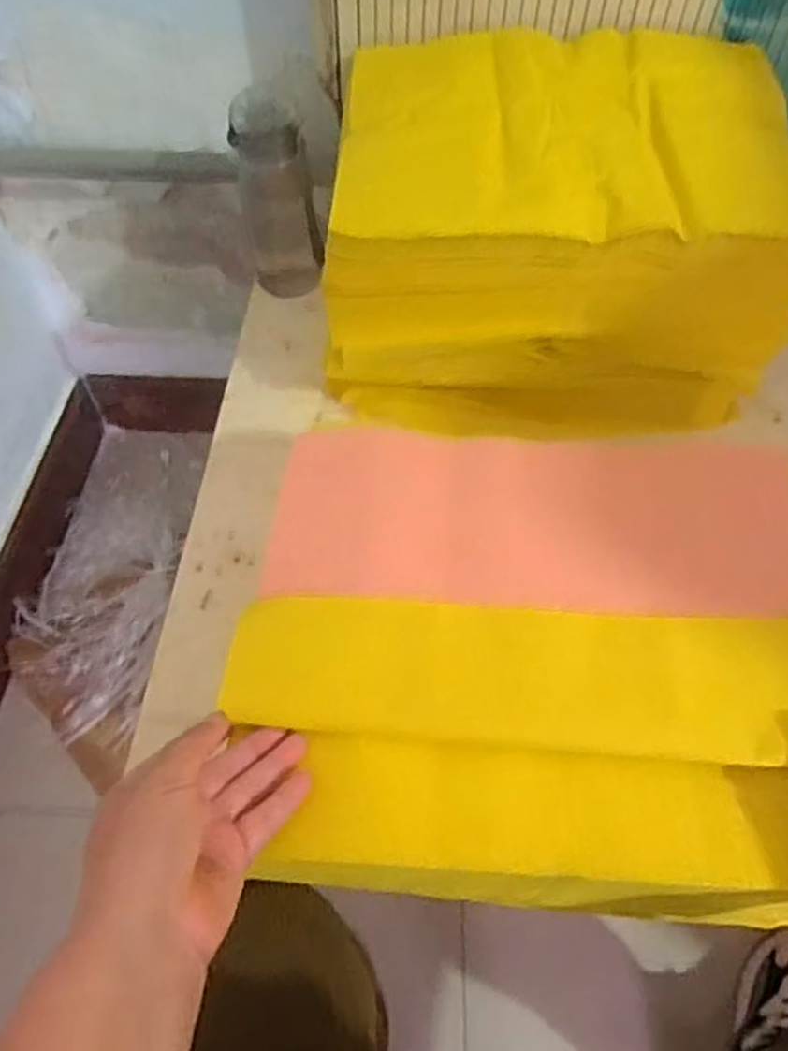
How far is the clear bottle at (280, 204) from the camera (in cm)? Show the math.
Endpoints: (254, 86), (297, 297)
True size: about 21.0 cm
Apparent size = sqrt((297 - 254)^2 + (297 - 86)^2) = 215 px
Focal length: about 710 px
Depth = focal length * true size / apparent size = 710 * 21.0 / 215 = 69.3 cm
